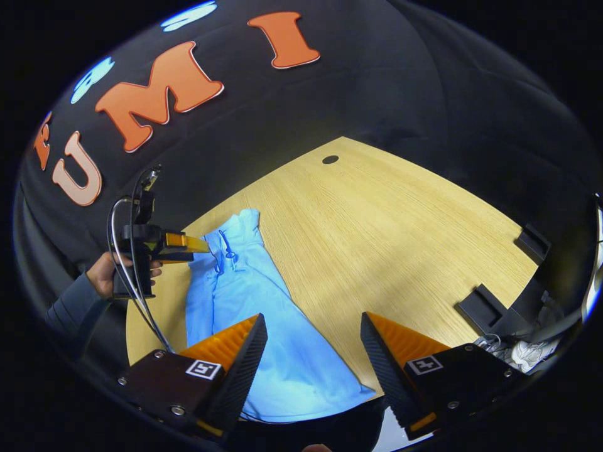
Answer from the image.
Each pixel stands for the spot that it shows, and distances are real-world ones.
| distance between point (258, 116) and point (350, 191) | 37 cm |
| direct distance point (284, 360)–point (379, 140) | 78 cm |
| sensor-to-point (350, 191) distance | 43 cm |
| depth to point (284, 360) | 22 cm |
